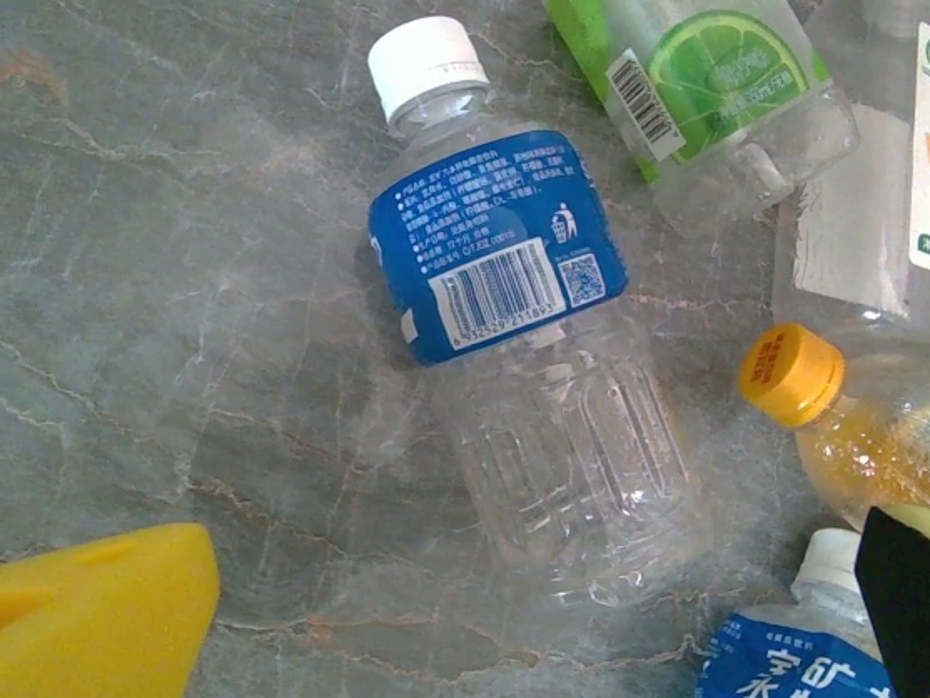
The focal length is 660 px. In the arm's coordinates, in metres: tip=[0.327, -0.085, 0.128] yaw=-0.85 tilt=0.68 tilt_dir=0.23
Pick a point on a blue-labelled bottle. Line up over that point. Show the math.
Blue-labelled bottle: pixel (503, 331)
Where the gripper would land: (406, 460)
Offset right in the picture ~ 0.013 m
Offset up in the picture ~ 0.036 m
Picture right, in the arm's axes = (cos(yaw), sin(yaw)) = (cos(-0.85), sin(-0.85)) = (0.660, -0.751)
Picture up, in the arm's axes = (-sin(yaw), cos(yaw)) = (0.751, 0.660)
Move = offset right * picture right + offset up * picture up = 0.013 * (0.660, -0.751) + 0.036 * (0.751, 0.660) = (0.036, 0.014) m
Target = tip + move = (0.327, -0.085) + (0.036, 0.014) = (0.363, -0.071) m
Distance to move = sqrt(0.036**2 + 0.014**2) = 0.039 m
Already lined up (within 0.02 m)? 0.039 >= 0.02, so no
